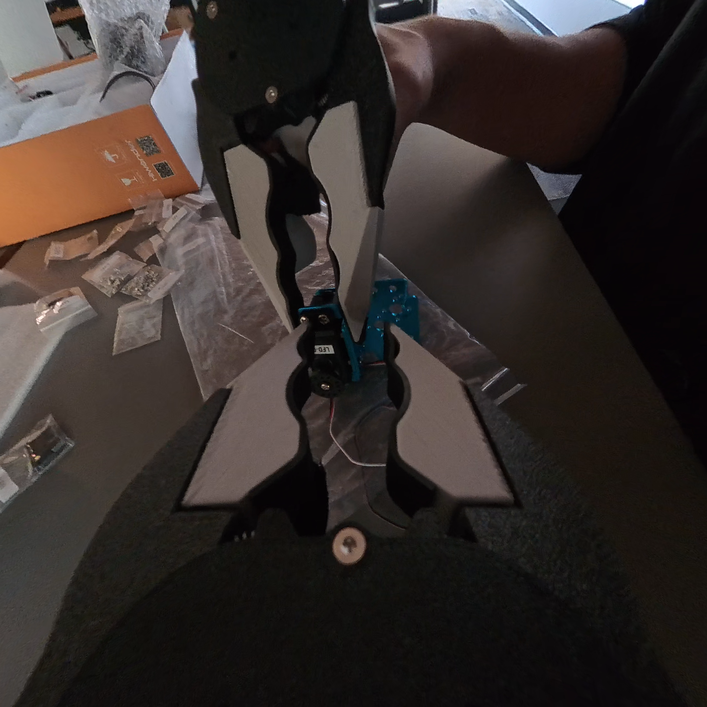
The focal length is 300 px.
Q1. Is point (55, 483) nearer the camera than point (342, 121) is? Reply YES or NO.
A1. NO

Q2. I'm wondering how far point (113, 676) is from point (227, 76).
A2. 18.9 cm

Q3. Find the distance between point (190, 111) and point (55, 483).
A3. 45.1 cm

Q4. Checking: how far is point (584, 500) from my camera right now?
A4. 6.3 cm

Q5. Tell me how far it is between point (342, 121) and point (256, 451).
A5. 13.1 cm

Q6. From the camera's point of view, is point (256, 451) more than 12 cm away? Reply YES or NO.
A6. NO

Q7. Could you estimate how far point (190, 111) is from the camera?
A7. 39.2 cm

